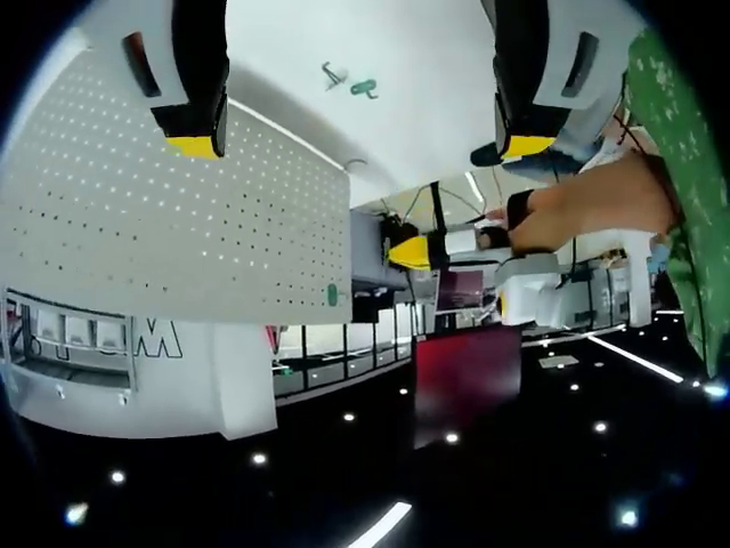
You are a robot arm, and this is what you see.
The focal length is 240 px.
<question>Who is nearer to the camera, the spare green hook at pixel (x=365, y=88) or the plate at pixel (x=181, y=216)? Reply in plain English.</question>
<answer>The plate, by the look of it.</answer>
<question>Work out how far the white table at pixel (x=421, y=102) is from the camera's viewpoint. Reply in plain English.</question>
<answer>Somewhere near 35.5 centimetres.</answer>
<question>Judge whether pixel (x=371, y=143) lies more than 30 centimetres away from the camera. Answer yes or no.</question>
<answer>Yes</answer>
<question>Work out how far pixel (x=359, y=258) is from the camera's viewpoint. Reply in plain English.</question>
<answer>247.7 centimetres or so.</answer>
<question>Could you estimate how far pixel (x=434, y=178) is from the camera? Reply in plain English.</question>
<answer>The camera is 61.6 centimetres from pixel (x=434, y=178).</answer>
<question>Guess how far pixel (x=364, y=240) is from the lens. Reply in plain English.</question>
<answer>257.5 centimetres or so.</answer>
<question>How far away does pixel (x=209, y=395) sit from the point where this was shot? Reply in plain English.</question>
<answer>Depth: 203.7 centimetres.</answer>
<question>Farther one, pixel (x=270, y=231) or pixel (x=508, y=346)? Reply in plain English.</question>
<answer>It would be pixel (x=508, y=346).</answer>
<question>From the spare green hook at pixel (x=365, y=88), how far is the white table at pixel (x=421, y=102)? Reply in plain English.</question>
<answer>About 11.1 centimetres.</answer>
